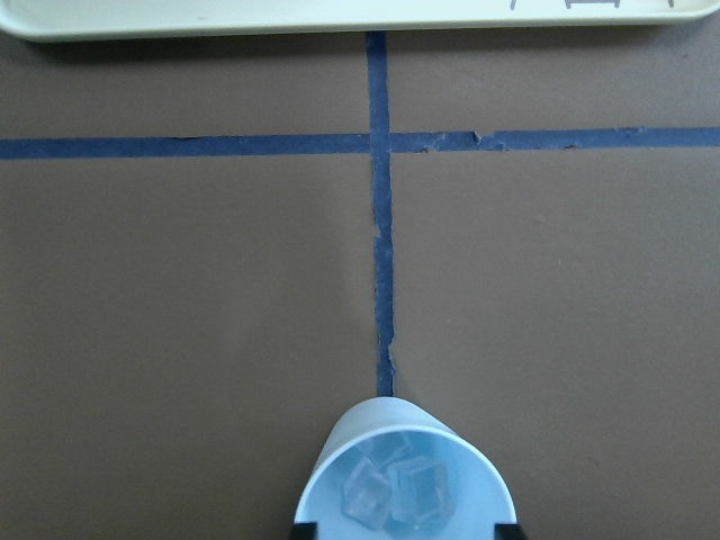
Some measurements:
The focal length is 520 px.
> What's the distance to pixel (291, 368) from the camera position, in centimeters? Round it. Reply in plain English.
Along the camera's viewing axis, pixel (291, 368) is 26 centimeters out.
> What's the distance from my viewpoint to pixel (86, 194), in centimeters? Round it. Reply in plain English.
Pixel (86, 194) lies at roughly 25 centimeters from the camera.
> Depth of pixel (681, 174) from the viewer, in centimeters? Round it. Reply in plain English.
The z-distance from the camera to pixel (681, 174) is 27 centimeters.
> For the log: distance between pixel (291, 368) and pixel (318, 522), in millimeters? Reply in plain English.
Measured in 3D, the distance from pixel (291, 368) to pixel (318, 522) is 71 millimeters.
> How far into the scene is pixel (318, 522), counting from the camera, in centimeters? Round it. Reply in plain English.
Relative to the camera, pixel (318, 522) sits at a depth of 22 centimeters.
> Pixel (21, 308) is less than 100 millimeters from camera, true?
No.
